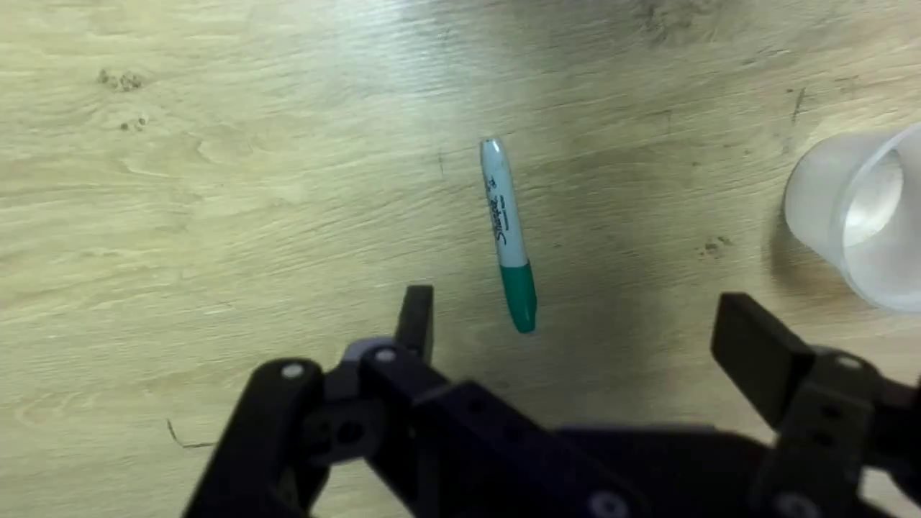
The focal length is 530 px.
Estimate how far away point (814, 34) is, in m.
0.337
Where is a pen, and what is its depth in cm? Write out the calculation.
Location: (509, 222)
Endpoints: (487, 139), (529, 332)
Span in pixels = √((529 - 487)² + (332 - 139)²) = 198 px
Physical span ≈ 14.3 cm
Depth = focal length × physical span / span in pixels = 530 × 14.3 / 198 = 38.3 cm
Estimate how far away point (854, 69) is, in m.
0.344
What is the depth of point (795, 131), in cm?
35.5
